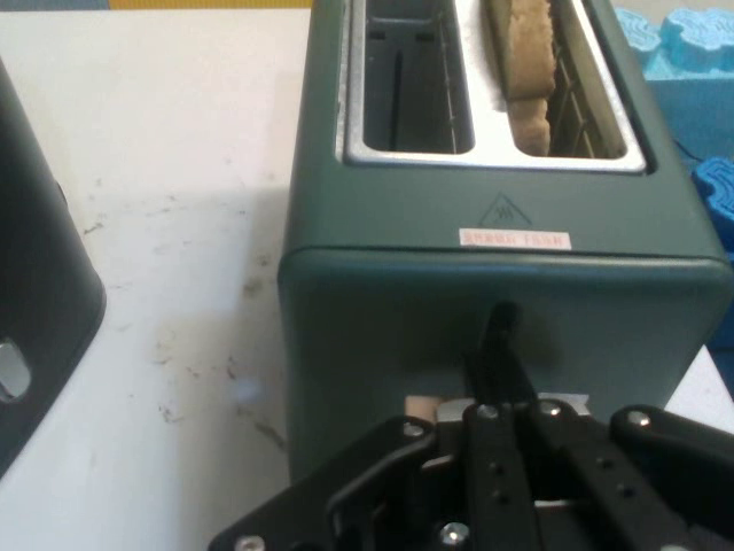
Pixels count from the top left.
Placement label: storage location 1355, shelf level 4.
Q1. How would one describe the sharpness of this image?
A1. The image is slightly soft, although the main objects remain clearly recognisable.

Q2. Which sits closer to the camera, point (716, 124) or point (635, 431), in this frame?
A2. point (635, 431)

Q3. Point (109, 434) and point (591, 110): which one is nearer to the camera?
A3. point (591, 110)

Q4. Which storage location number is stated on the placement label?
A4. The stated storage location number is 1355.

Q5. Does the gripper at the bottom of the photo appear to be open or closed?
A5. The gripper appears to be closed.

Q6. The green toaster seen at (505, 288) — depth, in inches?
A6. 7.3

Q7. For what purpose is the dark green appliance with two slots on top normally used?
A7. Toasting bread.

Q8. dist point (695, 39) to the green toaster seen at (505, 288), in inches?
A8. 38.9

